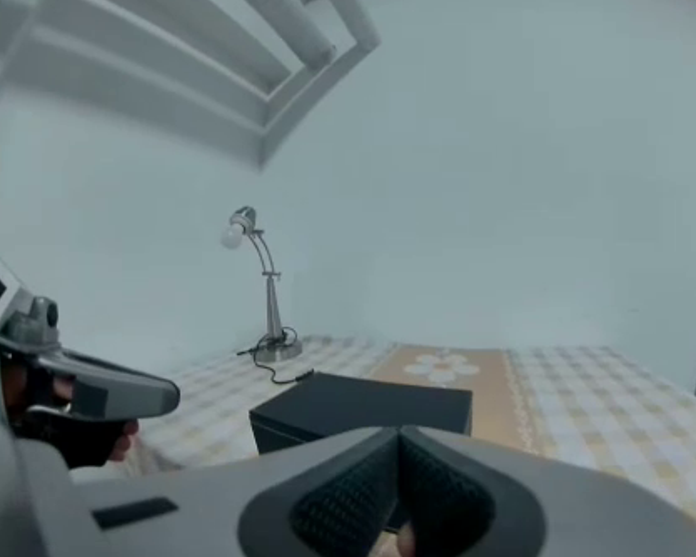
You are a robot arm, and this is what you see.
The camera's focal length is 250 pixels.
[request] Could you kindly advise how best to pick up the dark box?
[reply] Grip it firmly by opposite sides and keep it level.
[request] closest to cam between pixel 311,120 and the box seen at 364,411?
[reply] The box seen at 364,411
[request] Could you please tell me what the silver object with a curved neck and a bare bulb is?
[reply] A desk lamp
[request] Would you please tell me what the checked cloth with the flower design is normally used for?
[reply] It is normally used to cover and protect a table while making it look nice.
